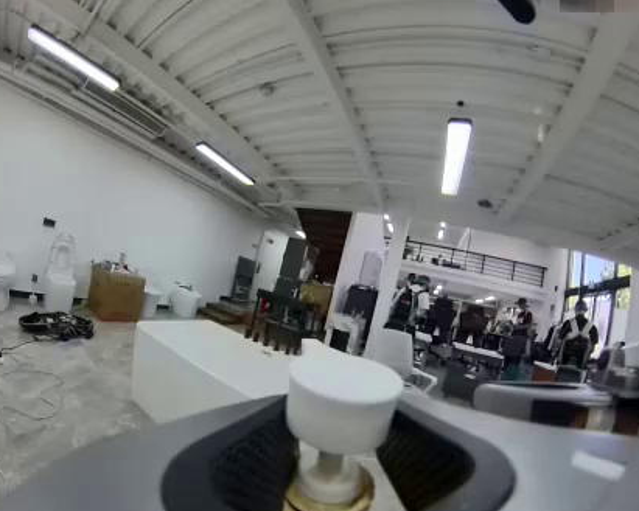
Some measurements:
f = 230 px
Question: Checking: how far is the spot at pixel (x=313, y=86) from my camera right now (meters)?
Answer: Somewhere near 1.97 metres.

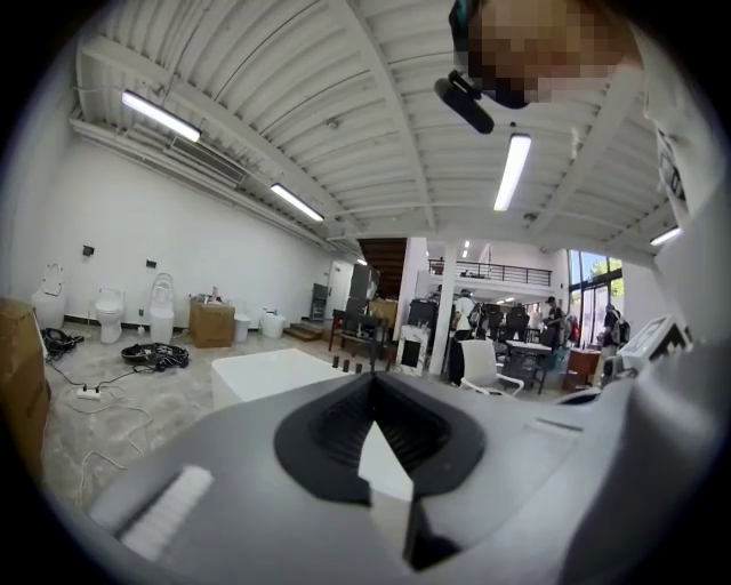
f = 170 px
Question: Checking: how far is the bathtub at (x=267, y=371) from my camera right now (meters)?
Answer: Somewhere near 0.92 metres.

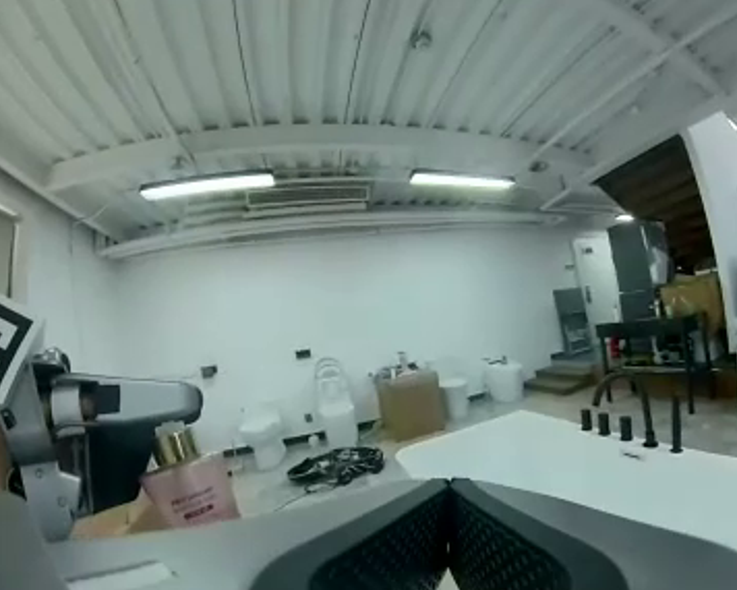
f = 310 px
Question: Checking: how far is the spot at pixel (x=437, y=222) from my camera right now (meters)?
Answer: Somewhere near 3.99 metres.

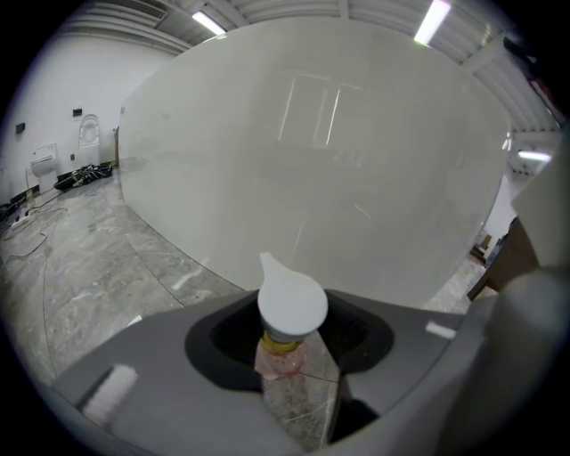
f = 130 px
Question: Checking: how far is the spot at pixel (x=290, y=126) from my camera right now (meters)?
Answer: Somewhere near 0.51 metres.

